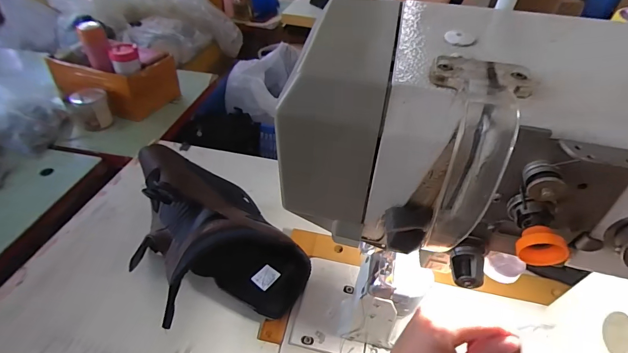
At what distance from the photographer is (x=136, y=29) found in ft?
4.658

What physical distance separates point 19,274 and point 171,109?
61.7 cm

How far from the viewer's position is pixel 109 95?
92.8cm

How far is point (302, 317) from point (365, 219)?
30.6 cm

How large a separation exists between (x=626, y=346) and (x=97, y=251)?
2.525 ft

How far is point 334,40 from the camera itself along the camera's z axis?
222mm

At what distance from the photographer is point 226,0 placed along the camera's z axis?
1.703 meters

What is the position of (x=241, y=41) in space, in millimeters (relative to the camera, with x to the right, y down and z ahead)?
(-327, -610, 1613)

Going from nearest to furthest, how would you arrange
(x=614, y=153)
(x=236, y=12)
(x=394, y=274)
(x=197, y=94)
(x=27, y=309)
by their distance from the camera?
(x=614, y=153) → (x=394, y=274) → (x=27, y=309) → (x=197, y=94) → (x=236, y=12)

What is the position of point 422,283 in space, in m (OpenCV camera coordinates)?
(0.113, 0.111, 0.371)

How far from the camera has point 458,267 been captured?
0.239 meters

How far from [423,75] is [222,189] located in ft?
1.607

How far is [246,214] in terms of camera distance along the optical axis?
0.550 metres

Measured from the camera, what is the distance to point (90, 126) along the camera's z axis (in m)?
0.947

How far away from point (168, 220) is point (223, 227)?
0.451 ft

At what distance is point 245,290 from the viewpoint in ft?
1.689

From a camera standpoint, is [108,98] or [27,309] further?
[108,98]

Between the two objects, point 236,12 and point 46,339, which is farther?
point 236,12

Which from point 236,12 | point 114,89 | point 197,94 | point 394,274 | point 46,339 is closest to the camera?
point 394,274

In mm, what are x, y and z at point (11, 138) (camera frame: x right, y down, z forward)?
(-720, -90, 848)

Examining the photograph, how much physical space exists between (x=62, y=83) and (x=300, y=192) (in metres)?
0.992

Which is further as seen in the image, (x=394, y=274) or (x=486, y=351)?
(x=394, y=274)

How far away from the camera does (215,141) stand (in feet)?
4.081
